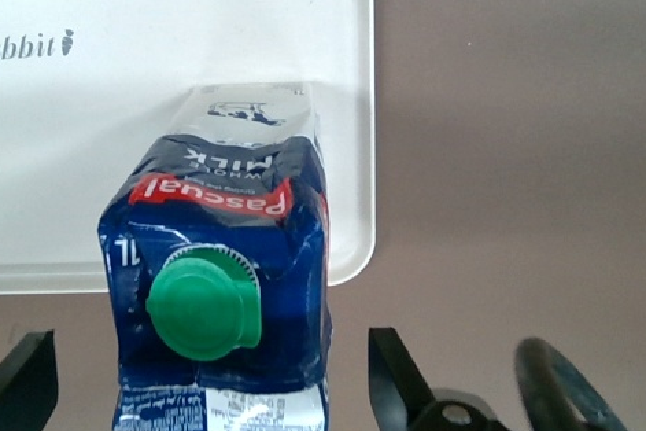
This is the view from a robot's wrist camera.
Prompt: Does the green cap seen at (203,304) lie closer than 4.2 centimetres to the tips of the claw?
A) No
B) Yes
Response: B

